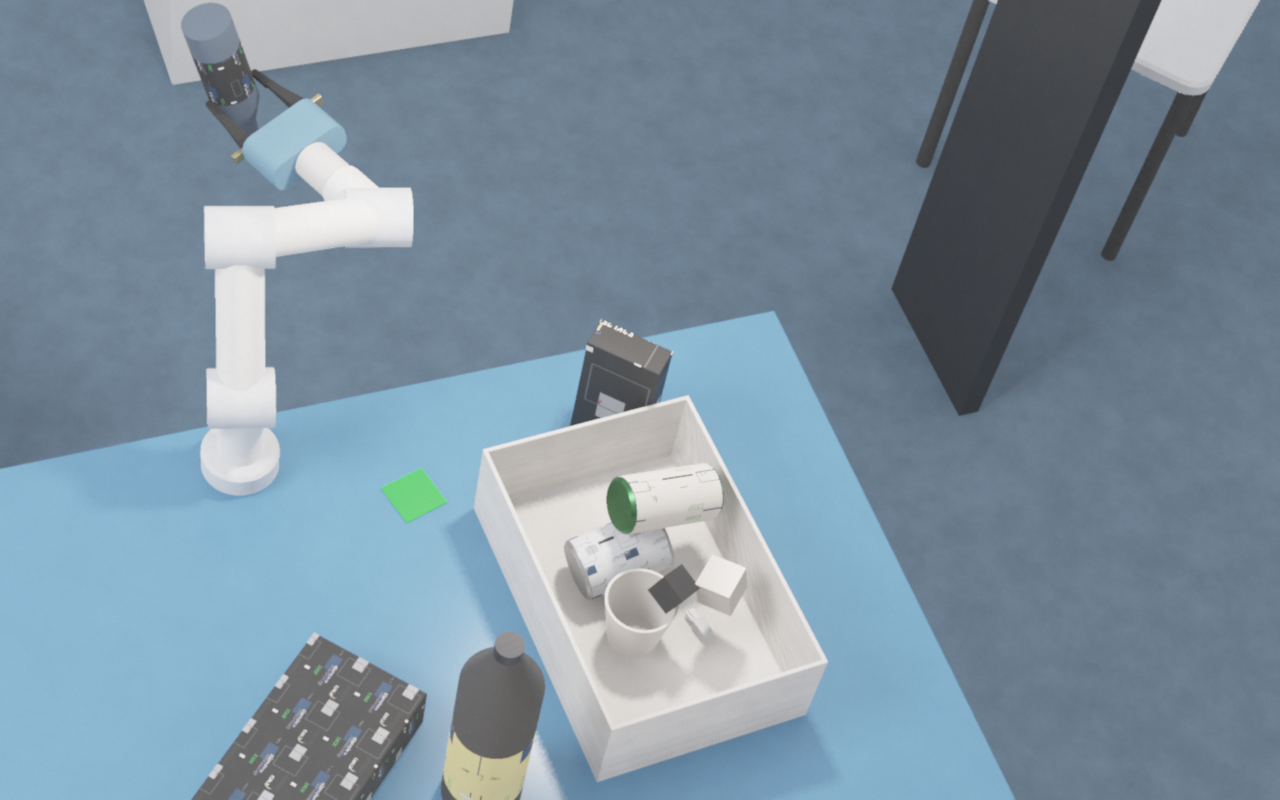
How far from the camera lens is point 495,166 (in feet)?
13.458

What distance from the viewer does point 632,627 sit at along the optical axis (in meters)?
2.647

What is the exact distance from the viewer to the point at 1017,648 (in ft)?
11.991

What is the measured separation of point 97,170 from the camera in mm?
3962

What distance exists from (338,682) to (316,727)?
0.059 m

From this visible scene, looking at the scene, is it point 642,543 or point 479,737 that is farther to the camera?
point 642,543

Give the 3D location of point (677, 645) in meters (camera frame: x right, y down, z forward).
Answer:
(0.043, 0.282, 2.646)

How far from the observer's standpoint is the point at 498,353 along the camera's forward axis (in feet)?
12.642

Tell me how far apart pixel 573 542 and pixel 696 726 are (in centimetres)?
26.2

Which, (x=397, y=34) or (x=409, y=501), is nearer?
(x=409, y=501)

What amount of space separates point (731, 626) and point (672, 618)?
0.395ft

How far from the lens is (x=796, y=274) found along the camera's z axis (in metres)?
4.055

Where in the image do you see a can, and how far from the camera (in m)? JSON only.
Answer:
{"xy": [664, 498], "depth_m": 2.579}

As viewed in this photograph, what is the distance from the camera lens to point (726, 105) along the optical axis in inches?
168.38

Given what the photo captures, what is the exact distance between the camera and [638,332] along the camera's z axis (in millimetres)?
3924

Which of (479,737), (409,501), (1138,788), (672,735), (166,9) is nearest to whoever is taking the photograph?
(479,737)

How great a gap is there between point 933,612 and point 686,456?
1.040m

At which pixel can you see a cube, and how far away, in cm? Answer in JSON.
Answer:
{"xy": [673, 589], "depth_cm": 254.8}

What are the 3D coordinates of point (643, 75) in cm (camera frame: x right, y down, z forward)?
(0.7, -60.5, 429.2)
